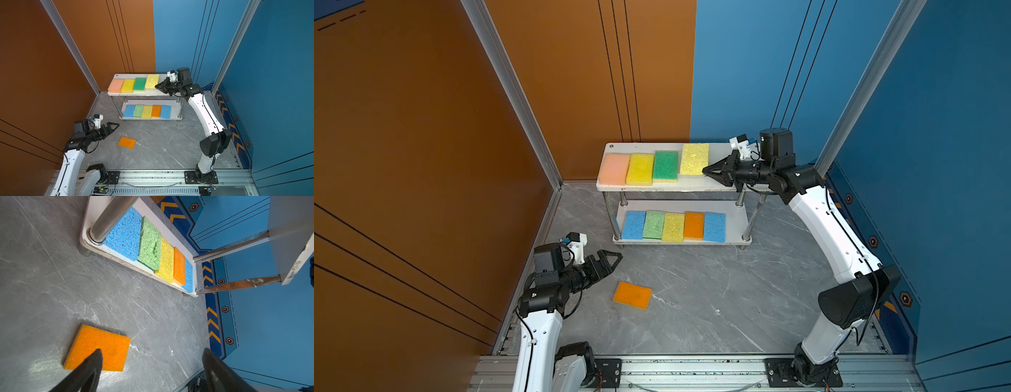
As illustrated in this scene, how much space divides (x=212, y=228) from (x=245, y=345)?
0.710m

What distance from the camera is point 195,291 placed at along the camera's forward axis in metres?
0.513

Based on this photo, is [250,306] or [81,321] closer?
[81,321]

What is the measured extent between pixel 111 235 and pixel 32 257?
13.2 cm

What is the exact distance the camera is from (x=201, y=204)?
539 millimetres

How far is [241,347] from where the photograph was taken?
0.697 m

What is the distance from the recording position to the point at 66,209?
0.229 meters

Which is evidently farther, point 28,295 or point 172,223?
point 172,223

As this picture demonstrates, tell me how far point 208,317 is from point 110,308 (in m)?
0.800

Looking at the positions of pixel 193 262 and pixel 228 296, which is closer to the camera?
pixel 193 262

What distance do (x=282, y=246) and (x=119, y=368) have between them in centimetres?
49.2

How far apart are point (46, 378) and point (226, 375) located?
252mm

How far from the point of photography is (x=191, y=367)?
519 millimetres

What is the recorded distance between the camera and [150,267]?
29.8cm

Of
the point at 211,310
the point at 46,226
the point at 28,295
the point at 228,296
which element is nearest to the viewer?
the point at 28,295

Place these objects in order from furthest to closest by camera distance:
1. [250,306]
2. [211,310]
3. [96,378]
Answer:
[211,310], [250,306], [96,378]

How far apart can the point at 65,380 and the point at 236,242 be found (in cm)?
59.2

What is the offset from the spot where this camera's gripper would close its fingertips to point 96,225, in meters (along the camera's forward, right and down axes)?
(0.077, -0.086, -0.147)

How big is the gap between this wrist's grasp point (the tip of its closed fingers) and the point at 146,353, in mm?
264

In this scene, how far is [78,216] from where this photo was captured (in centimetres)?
24.3

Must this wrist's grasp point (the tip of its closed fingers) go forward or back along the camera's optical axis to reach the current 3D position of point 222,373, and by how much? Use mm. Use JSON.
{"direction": "back", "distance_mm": 23}

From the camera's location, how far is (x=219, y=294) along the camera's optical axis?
2.722 feet

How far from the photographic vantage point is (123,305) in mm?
295

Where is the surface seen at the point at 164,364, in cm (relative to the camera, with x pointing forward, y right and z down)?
(38.0, 4.0, 23.5)

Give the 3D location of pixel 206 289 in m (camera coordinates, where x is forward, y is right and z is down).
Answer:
(0.490, 0.240, -0.014)

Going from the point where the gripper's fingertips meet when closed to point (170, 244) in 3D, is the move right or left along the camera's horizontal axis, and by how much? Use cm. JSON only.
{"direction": "right", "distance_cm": 6.4}

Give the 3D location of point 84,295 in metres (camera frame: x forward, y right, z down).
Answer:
(0.230, -0.143, 0.006)
